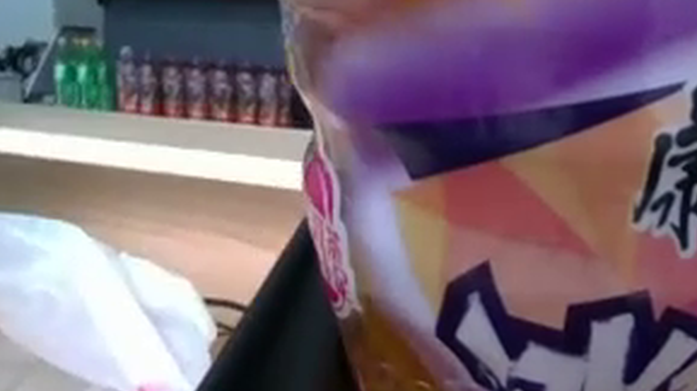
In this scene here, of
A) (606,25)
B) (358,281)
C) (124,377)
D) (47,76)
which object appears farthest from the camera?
(47,76)

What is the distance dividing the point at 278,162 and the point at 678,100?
47.4 centimetres

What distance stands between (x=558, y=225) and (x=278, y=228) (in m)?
0.60

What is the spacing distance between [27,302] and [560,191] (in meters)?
0.48

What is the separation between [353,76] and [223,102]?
218.9cm

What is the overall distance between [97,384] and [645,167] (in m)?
0.50

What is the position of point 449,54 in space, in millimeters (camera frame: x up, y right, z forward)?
(11, 8, 63)

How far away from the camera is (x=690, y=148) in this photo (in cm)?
6.2

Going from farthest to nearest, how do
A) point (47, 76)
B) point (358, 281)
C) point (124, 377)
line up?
point (47, 76) → point (124, 377) → point (358, 281)

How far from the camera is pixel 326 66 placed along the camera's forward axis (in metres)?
0.07

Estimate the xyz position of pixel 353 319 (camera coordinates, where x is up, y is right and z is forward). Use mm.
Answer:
(-13, 1, 85)

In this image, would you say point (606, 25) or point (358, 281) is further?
point (358, 281)

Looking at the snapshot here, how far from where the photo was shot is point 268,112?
7.094ft

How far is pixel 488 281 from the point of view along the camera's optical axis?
0.07m

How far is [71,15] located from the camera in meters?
2.52

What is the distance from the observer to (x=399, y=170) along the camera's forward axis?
0.07m

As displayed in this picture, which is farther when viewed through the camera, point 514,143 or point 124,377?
point 124,377

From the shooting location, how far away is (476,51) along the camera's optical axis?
0.06 meters

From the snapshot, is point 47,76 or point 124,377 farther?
point 47,76

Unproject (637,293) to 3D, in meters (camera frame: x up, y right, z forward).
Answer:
(-0.009, 0.026, 0.068)

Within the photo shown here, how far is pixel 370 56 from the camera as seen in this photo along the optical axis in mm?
68

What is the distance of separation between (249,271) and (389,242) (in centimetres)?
62.3

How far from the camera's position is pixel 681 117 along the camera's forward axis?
0.06 m
